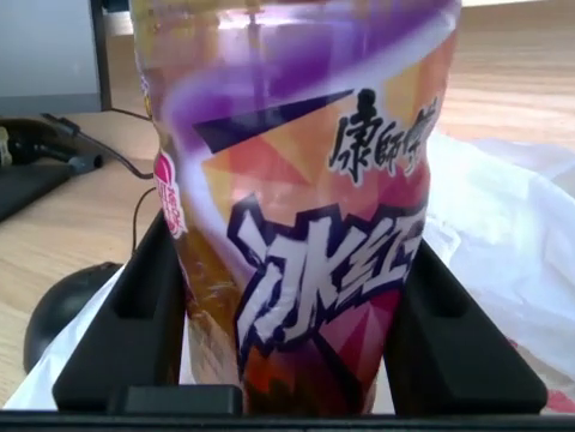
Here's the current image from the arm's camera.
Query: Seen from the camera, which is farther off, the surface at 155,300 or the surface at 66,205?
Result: the surface at 66,205
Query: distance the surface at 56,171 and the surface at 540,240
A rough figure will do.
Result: 46 centimetres
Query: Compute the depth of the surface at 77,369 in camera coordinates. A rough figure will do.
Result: 7 centimetres
